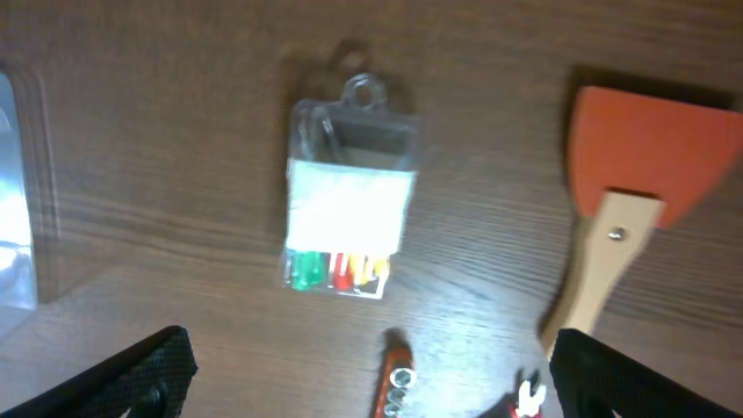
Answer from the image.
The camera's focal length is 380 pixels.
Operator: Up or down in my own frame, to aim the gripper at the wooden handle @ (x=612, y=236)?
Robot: down
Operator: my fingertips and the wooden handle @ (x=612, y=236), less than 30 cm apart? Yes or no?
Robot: yes
